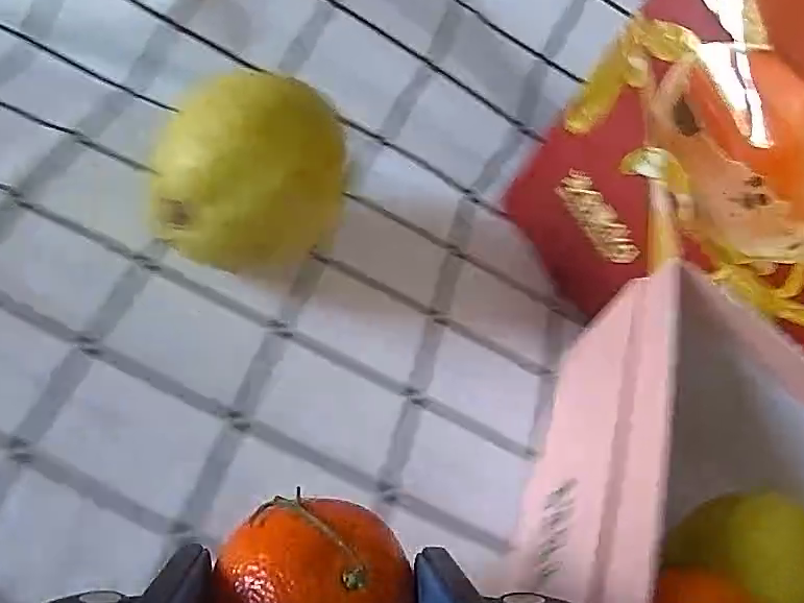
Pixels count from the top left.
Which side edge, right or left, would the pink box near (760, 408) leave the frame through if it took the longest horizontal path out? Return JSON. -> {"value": "left"}
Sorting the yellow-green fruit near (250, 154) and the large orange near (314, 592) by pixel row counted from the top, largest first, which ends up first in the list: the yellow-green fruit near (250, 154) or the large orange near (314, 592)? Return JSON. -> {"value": "the large orange"}
